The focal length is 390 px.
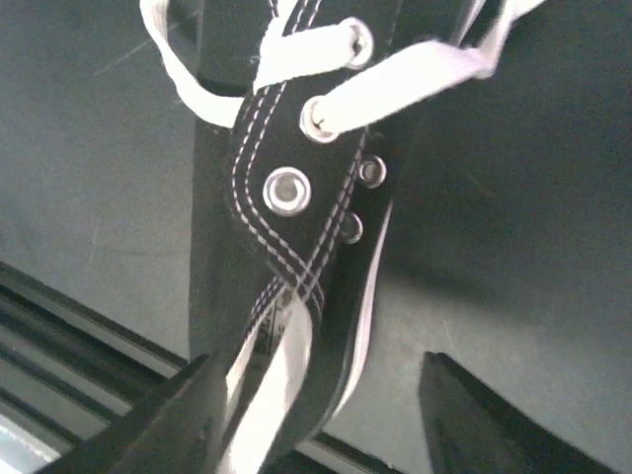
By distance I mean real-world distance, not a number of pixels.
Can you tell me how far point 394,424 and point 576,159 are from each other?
11.4cm

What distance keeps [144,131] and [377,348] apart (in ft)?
0.431

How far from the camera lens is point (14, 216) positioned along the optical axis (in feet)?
0.656

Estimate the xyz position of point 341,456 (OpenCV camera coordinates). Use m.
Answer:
(0.012, 0.093, 0.163)

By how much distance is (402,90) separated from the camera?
7.4 centimetres

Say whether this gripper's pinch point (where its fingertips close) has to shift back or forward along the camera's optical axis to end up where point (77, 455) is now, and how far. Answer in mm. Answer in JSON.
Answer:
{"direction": "back", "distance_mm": 44}

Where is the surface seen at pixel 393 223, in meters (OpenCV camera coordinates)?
(0.029, -0.005, 0.138)

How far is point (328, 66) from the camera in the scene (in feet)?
0.257

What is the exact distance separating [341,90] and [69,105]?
0.507 ft

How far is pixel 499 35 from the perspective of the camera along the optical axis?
0.101 m

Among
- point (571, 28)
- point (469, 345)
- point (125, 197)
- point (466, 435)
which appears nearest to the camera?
point (466, 435)

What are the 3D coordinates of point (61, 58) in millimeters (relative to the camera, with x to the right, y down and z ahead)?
(-112, -80, 171)

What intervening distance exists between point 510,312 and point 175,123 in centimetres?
14.6

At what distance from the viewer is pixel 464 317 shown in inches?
5.35

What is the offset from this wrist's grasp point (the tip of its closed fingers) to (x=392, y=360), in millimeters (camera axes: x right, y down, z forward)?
(28, 14, 52)

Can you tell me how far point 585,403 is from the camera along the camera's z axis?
0.129 metres

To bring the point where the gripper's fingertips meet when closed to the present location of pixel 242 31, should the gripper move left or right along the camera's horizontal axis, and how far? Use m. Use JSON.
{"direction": "left", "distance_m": 0.023}

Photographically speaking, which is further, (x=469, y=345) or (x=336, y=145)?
(x=469, y=345)

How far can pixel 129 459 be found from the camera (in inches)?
2.22

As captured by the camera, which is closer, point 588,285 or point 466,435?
point 466,435

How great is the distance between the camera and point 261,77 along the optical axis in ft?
0.263

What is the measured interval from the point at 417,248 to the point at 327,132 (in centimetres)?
7.0

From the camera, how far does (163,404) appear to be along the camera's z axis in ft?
0.223

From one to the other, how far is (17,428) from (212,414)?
21.5 cm

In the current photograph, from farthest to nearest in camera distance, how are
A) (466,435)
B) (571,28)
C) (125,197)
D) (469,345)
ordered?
(125,197)
(469,345)
(571,28)
(466,435)

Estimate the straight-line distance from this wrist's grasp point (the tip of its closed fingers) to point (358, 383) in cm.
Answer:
6.5
